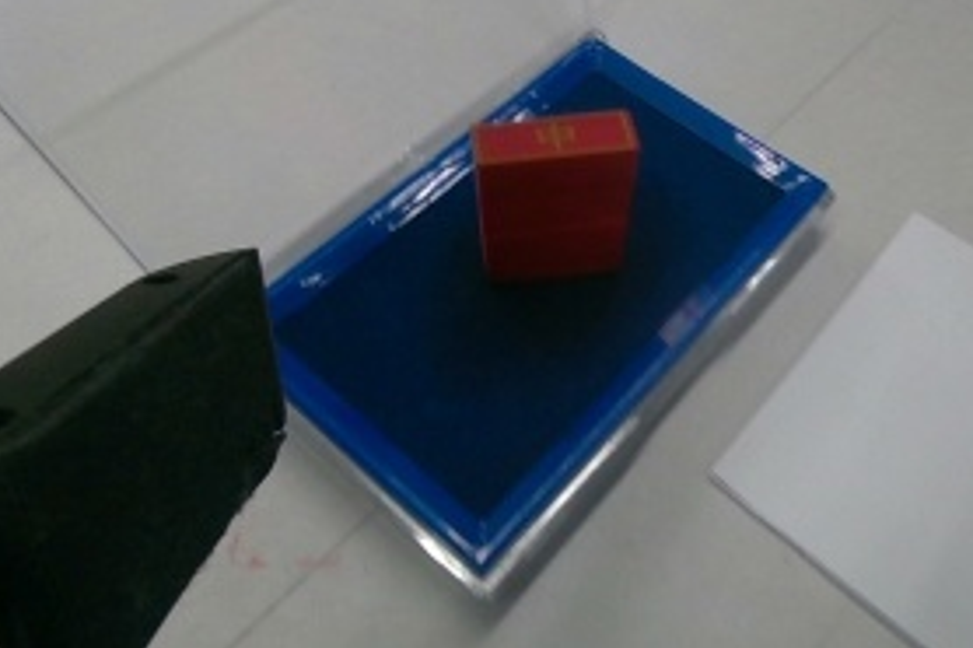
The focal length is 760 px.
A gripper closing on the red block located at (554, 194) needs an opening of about 3.3 centimeters.
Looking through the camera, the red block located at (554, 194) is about 15.9 centimeters away.
